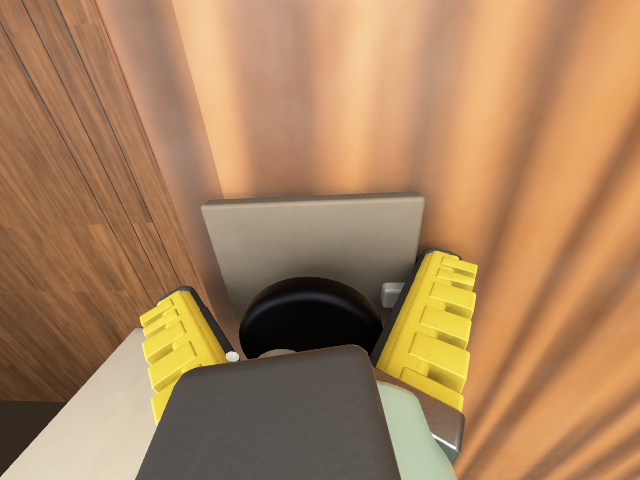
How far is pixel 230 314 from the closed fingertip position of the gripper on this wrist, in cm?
6.3

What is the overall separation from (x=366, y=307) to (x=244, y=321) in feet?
0.152

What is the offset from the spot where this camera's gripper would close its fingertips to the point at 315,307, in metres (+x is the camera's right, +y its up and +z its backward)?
(0.004, 0.002, 0.045)

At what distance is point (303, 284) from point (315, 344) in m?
0.027

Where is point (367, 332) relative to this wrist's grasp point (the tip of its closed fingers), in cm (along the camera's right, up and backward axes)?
(2.3, -0.9, 4.0)

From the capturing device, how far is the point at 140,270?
146.1cm

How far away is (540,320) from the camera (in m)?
0.142

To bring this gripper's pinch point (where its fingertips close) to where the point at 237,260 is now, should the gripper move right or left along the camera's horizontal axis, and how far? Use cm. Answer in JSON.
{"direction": "left", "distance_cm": 3.7}

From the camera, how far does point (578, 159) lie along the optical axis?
98 mm

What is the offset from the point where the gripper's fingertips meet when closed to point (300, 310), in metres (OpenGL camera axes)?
(-0.002, 0.000, 0.043)

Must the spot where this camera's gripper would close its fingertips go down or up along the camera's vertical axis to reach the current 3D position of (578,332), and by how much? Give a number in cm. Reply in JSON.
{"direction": "down", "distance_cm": 3.1}

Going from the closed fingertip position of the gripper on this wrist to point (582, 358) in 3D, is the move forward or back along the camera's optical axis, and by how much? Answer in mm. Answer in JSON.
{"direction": "forward", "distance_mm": 28}

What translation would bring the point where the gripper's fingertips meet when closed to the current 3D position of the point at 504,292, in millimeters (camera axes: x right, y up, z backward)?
(109, -4, -5)

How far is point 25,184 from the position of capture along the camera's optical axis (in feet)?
4.009

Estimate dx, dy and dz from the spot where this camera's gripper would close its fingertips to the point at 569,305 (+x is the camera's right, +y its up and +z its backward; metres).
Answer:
(0.148, -0.012, -0.007)

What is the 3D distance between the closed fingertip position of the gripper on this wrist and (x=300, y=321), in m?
0.041

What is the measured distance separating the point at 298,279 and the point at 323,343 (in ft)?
0.091

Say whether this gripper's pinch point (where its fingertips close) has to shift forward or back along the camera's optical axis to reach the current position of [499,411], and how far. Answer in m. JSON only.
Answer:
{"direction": "forward", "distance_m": 0.063}

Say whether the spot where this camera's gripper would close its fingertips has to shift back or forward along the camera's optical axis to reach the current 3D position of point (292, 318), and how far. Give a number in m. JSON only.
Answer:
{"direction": "back", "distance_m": 0.041}

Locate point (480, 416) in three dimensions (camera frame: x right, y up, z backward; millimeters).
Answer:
(133, -146, -196)
